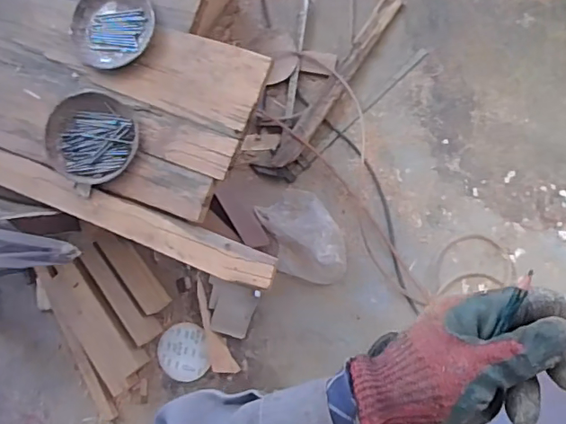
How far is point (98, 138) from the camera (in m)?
1.084
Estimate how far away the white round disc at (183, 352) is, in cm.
149.7
